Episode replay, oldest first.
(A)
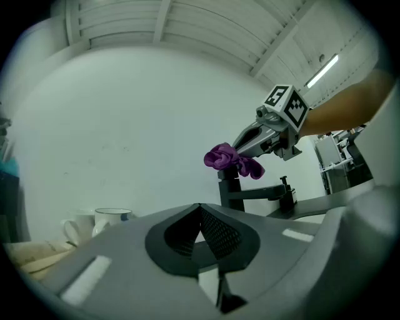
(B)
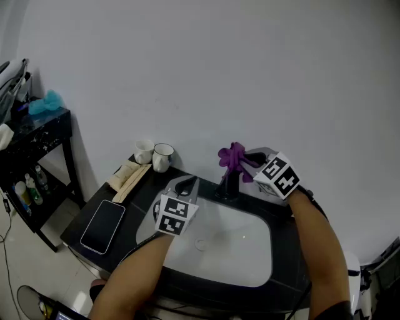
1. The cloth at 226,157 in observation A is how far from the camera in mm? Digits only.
177
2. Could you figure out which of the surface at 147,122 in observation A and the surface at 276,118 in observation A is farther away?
surface at 147,122 in observation A
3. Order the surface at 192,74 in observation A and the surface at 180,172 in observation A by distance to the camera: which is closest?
surface at 180,172 in observation A
